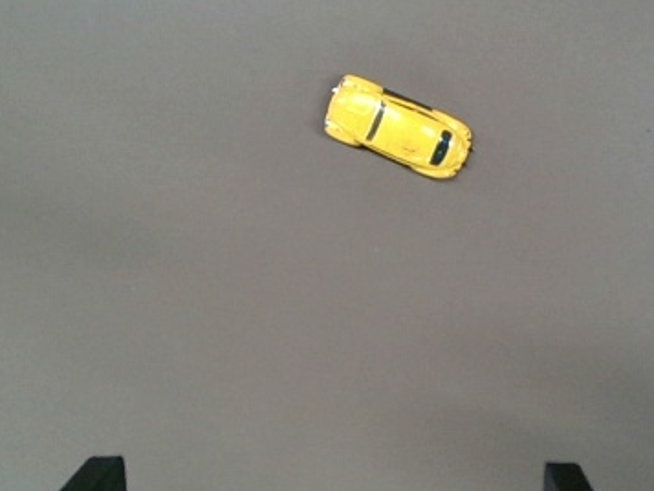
closer one (pixel <519, 215>, pixel <37, 400>): Pixel <519, 215>
pixel <570, 457> depth: 0.55 m
pixel <237, 121> depth from viewpoint: 0.54 m
estimated 3D distance, pixel <237, 121> to pixel <176, 174>: 0.06 m
